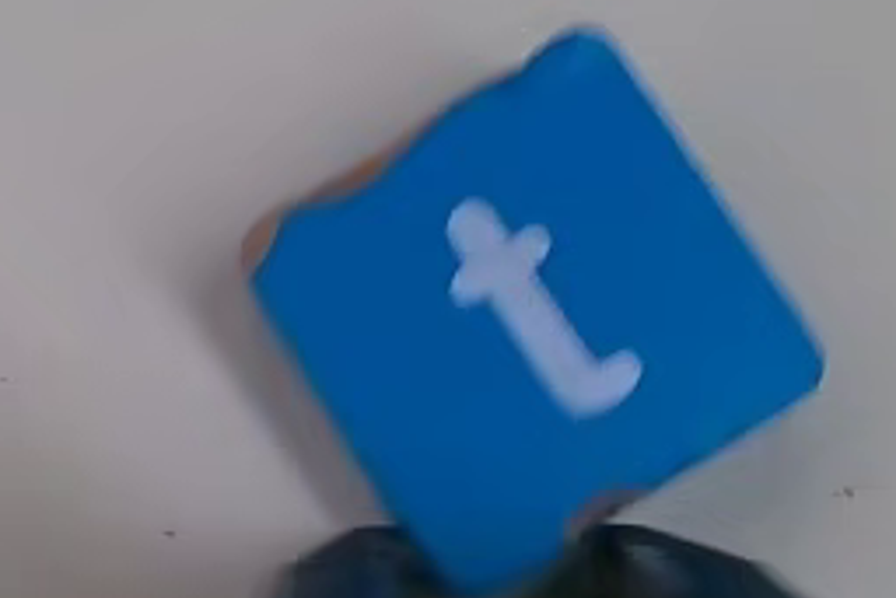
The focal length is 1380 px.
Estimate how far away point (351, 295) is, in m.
0.095
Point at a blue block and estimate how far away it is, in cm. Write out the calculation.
Location: (533, 319)
Edges: (348, 435), (712, 192)
Apparent size = sqrt((712 - 348)**2 + (435 - 192)**2) = 438 px
True size ~ 3.0 cm
Depth = focal length * true size / apparent size = 1380 * 3.0 / 438 = 9.5 cm
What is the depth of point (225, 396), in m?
0.108
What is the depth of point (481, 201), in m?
0.095
